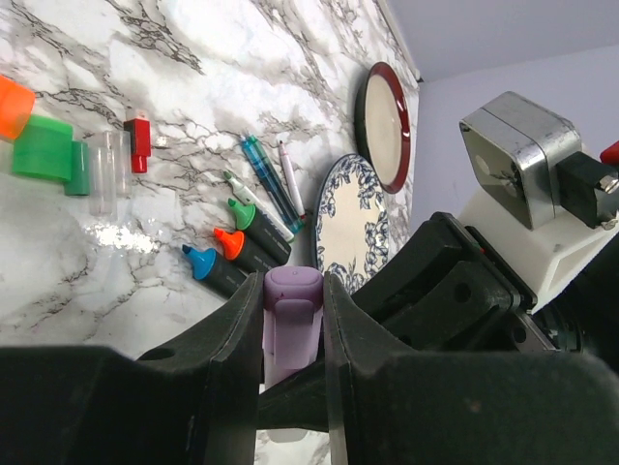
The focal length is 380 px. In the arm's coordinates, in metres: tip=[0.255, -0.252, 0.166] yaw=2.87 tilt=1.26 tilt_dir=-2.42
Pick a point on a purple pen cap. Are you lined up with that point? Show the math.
Purple pen cap: at (293, 288)
Where the gripper would land if it went straight down: (87, 274)
Offset right in the picture ≈ -0.012 m (as if seen from straight overhead; perspective puts the point's pixel right of the landing spot)
Offset up in the picture ≈ 0.000 m
Picture right, in the arm's axes = (cos(yaw), sin(yaw)) = (cos(2.87), sin(2.87)) = (-0.963, 0.268)
Picture up, in the arm's axes = (-sin(yaw), cos(yaw)) = (-0.268, -0.963)
Move = offset right × picture right + offset up × picture up = -0.012 × (-0.963, 0.268) + 0.000 × (-0.268, -0.963) = (0.012, -0.003) m
New position = tip + move = (0.255, -0.252) + (0.012, -0.003) = (0.267, -0.255) m
Distance to move = √(0.012² + (-0.003)²) = 0.012 m
Lined up (within 0.02 m)? 0.012 < 0.02, so yes
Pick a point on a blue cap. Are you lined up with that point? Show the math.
Blue cap: at (203, 261)
Where the gripper would land if it went straight down: (87, 274)
Offset right in the picture ≈ 0.078 m
Offset up in the picture ≈ 0.007 m
Picture right, in the arm's axes = (cos(yaw), sin(yaw)) = (cos(2.87), sin(2.87)) = (-0.963, 0.268)
Picture up, in the arm's axes = (-sin(yaw), cos(yaw)) = (-0.268, -0.963)
Move = offset right × picture right + offset up × picture up = 0.078 × (-0.963, 0.268) + 0.007 × (-0.268, -0.963) = (-0.077, 0.014) m
New position = tip + move = (0.255, -0.252) + (-0.077, 0.014) = (0.178, -0.238) m
Distance to move = √((-0.077)² + 0.014²) = 0.078 m
Lined up (within 0.02 m)? 0.078 ≥ 0.02, so no
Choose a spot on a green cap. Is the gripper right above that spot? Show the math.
Green cap: at (42, 150)
Where the gripper would land if it went straight down: (87, 274)
Offset right in the picture ≈ -0.033 m
Offset up in the picture ≈ 0.066 m
Picture right, in the arm's axes = (cos(yaw), sin(yaw)) = (cos(2.87), sin(2.87)) = (-0.963, 0.268)
Picture up, in the arm's axes = (-sin(yaw), cos(yaw)) = (-0.268, -0.963)
Move = offset right × picture right + offset up × picture up = -0.033 × (-0.963, 0.268) + 0.066 × (-0.268, -0.963) = (0.014, -0.072) m
New position = tip + move = (0.255, -0.252) + (0.014, -0.072) = (0.269, -0.324) m
Distance to move = √(0.014² + (-0.072)²) = 0.073 m
Lined up (within 0.02 m)? 0.073 ≥ 0.02, so no
